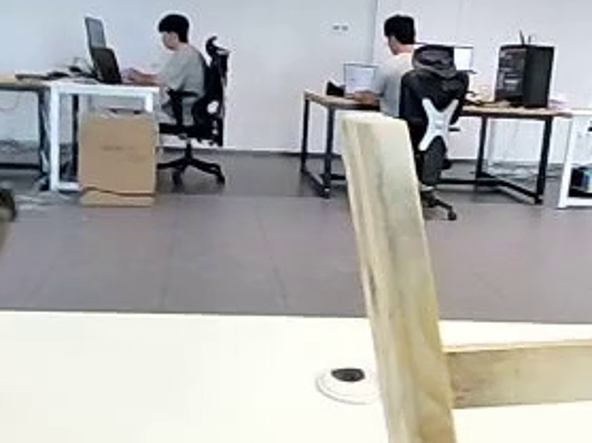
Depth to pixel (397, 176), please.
Approximately 23 centimetres
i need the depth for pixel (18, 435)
Approximately 43 centimetres
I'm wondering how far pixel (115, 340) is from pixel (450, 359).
Approximately 39 centimetres
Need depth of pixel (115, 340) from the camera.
Approximately 57 centimetres
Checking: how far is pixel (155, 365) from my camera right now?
Approximately 53 centimetres
